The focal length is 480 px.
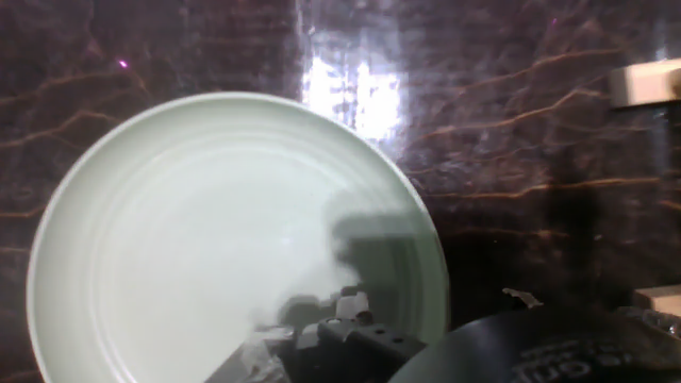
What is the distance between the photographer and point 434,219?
276mm

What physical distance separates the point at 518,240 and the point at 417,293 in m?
0.065

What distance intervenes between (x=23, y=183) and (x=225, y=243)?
0.118 metres

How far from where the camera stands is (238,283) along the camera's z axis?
0.277m

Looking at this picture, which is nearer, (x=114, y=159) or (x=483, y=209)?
(x=114, y=159)

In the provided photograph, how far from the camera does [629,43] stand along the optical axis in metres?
0.262

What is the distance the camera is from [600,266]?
0.915 ft

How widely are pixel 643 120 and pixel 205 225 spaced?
0.821ft

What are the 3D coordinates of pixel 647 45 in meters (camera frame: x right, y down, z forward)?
(0.163, -0.081, 0.262)

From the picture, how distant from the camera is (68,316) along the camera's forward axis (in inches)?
10.36

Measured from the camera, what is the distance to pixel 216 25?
262 mm

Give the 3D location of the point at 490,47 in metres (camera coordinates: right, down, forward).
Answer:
(0.077, -0.080, 0.263)

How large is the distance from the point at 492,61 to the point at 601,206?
103mm

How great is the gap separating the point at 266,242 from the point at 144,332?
0.088 metres

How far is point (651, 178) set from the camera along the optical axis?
0.272 meters

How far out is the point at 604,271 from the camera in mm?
279

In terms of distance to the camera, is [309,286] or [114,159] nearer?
[114,159]

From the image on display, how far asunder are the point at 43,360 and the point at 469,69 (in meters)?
0.276

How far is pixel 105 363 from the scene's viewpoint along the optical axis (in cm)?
27.2

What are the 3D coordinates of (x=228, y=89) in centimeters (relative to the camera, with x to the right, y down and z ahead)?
(-6.6, -5.8, 26.6)
